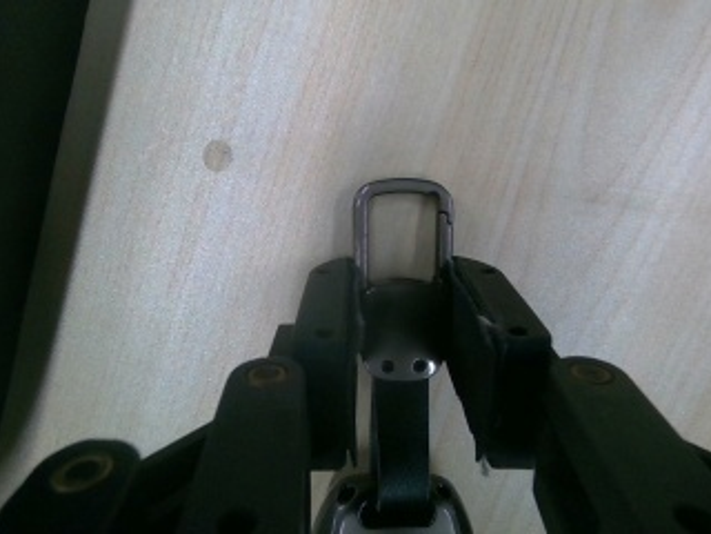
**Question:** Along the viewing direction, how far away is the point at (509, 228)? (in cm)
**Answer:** approx. 10.8 centimeters

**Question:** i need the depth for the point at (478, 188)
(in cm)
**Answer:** approx. 10.6 centimeters

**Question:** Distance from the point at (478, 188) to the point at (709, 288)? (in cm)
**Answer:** approx. 6.2 centimeters

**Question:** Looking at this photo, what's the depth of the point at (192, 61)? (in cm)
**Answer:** approx. 9.8 centimeters

